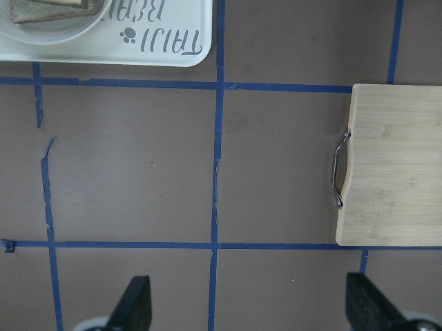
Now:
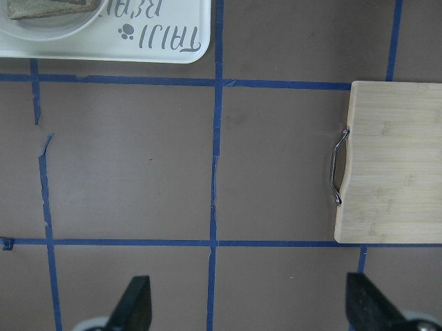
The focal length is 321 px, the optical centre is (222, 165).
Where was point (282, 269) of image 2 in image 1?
[284, 272]
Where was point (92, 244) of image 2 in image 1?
[93, 246]
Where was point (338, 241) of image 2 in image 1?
[340, 244]
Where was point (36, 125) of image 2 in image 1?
[39, 128]
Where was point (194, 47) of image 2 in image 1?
[195, 50]
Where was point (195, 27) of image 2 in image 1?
[197, 31]
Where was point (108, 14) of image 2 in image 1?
[110, 17]
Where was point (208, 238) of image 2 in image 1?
[209, 241]
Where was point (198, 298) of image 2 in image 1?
[199, 301]
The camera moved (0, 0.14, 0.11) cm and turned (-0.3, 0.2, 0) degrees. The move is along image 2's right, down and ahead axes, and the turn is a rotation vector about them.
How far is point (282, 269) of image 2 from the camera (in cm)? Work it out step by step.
Match in image 1: (284, 272)
Lens distortion: small
Without the rotation = (284, 272) rotated by (0.3, -0.2, 0) degrees = (283, 270)
Shift in x = 283 - 282 = 1 px, too small to triangulate
Estimated depth: about 50.6 cm
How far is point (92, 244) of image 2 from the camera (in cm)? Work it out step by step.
Match in image 1: (93, 246)
Lens distortion: small
Without the rotation = (93, 246) rotated by (0.3, -0.2, 0) degrees = (92, 244)
Shift in x = 92 - 92 = 0 px, too small to triangulate
Estimated depth: about 48.1 cm
